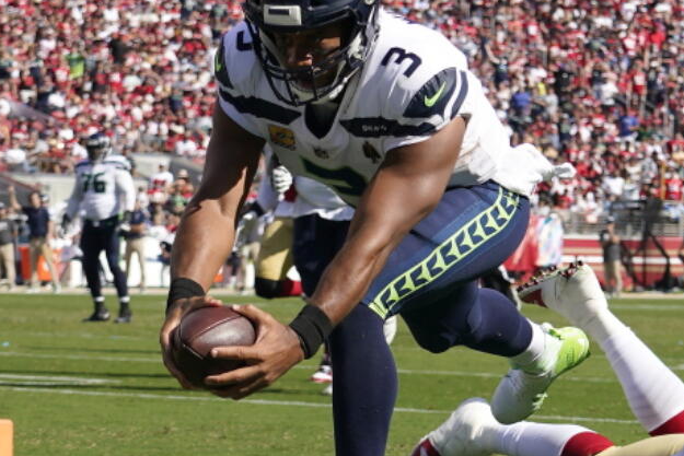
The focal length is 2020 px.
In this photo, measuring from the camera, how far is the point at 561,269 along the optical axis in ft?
22.3

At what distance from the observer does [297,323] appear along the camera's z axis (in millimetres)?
4553

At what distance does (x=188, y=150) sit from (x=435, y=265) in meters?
30.0

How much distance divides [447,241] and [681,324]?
16.9m

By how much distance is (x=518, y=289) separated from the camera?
6891 mm

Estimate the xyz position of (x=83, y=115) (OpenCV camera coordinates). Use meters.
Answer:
(-4.36, -1.90, 34.63)

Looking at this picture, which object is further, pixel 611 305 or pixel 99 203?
pixel 611 305

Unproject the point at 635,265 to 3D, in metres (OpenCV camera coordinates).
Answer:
(5.35, 0.68, 36.68)

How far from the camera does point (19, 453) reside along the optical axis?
26.8ft

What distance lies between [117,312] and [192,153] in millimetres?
13786

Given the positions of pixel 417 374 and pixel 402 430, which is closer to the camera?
pixel 402 430

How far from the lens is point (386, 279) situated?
4918 mm

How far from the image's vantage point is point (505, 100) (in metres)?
38.7

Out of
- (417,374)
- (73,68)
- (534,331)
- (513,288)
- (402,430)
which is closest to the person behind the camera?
(534,331)

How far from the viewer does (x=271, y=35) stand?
4782mm

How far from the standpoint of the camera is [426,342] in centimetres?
574

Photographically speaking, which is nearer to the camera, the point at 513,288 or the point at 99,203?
the point at 513,288

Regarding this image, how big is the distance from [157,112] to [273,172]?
23758 mm

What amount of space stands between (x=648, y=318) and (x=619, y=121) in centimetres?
1749

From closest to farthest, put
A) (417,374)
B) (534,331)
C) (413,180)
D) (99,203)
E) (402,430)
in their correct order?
(413,180)
(534,331)
(402,430)
(417,374)
(99,203)

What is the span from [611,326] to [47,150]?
27.4m

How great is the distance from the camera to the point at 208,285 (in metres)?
5.05

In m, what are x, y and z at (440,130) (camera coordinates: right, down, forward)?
(0.24, -0.24, 4.94)
